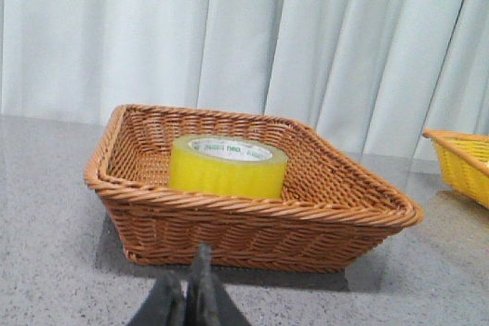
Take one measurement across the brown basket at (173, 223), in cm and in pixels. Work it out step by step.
Actual size: about 23.8 cm
Opposite edges: (84, 180), (417, 204)
Apparent size = sqrt((417 - 84)^2 + (204 - 180)^2) = 334 px
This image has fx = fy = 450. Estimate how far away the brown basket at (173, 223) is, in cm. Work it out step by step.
Distance = focal length * actual size / apparent size = 450 * 23.8 / 334 = 32.1 cm
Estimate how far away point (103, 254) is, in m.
0.347
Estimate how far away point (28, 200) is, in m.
0.432
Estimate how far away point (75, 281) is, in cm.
30.6
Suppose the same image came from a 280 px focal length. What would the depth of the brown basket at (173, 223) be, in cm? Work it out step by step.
Distance = focal length * actual size / apparent size = 280 * 23.8 / 334 = 20.0 cm
